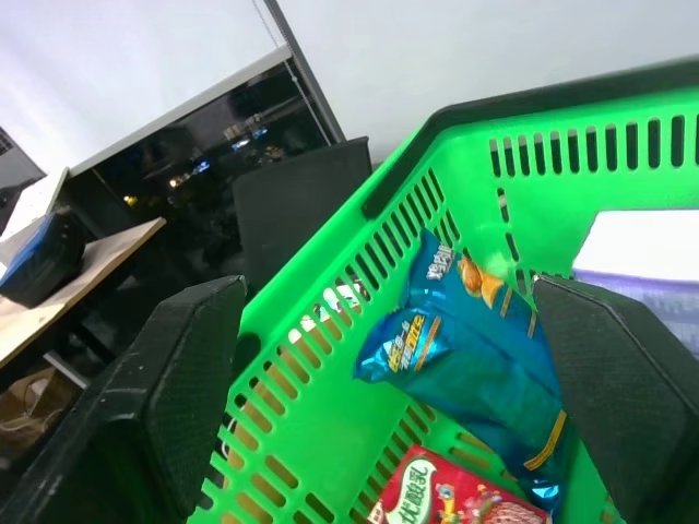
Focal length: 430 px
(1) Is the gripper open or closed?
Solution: The gripper is open.
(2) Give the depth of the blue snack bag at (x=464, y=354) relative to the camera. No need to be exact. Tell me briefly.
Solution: 28 centimeters or so.
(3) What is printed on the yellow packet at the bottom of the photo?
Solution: The packet there is red, not yellow; it has Chinese text and cartoon figures on it.
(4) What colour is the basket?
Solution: Bright green
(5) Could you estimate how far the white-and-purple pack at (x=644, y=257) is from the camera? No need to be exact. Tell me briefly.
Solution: About 26 centimeters.
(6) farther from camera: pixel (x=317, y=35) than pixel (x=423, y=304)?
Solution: yes
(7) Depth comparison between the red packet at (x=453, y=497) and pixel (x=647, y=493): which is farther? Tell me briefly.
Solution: The farther one is the red packet at (x=453, y=497).
